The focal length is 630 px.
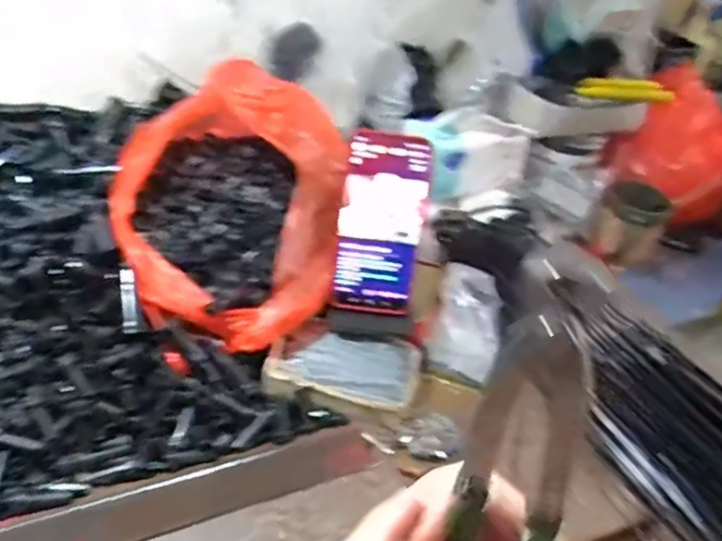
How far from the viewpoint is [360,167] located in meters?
0.586

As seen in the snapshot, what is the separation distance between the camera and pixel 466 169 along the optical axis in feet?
2.790

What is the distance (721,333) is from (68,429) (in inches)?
45.38

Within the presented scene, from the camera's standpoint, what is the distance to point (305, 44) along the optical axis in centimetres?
74.6

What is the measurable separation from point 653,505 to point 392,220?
13.08 inches

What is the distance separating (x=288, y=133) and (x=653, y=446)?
0.438 metres

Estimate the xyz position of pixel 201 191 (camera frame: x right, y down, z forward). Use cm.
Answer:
(-16.0, -7.9, 62.2)

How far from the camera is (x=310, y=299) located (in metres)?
0.566

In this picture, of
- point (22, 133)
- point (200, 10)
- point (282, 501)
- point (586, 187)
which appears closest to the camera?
point (282, 501)

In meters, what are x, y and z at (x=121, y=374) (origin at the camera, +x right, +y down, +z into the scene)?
(-0.199, 0.087, 0.514)

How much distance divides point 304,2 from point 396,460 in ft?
1.865

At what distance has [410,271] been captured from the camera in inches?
23.63

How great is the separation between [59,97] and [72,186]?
0.192 meters

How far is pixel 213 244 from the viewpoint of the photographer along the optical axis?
579 millimetres

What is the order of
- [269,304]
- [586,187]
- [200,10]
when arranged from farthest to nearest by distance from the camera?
[586,187], [200,10], [269,304]

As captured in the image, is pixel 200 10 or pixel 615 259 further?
pixel 615 259

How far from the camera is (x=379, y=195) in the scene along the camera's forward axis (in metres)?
0.582

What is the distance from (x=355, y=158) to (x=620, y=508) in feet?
1.267

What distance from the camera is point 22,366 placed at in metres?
0.482

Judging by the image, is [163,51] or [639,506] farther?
[163,51]

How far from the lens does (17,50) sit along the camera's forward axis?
28.61 inches

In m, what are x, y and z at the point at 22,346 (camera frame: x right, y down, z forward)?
(-0.268, 0.061, 0.485)
